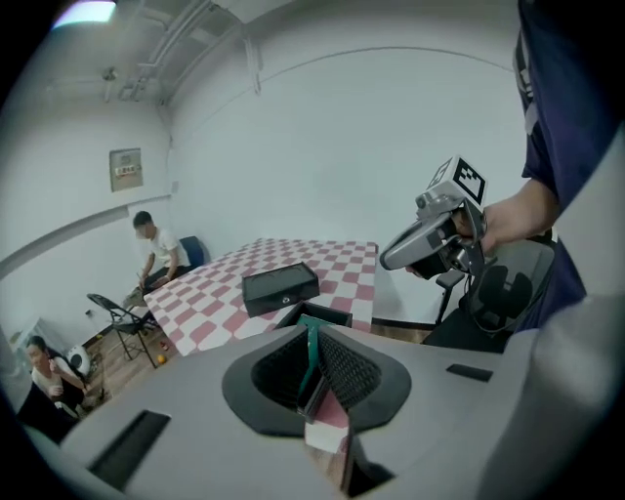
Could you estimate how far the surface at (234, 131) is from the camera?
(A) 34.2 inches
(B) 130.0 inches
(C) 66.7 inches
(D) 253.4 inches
A
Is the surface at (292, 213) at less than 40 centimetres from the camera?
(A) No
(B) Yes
A
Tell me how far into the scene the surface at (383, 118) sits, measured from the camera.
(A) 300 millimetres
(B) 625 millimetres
B
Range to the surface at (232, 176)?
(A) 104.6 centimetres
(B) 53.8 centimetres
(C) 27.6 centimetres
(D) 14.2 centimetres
A
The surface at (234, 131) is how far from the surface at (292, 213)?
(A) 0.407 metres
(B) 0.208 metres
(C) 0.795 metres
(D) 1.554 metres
C
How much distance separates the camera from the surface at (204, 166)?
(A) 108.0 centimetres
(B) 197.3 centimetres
A
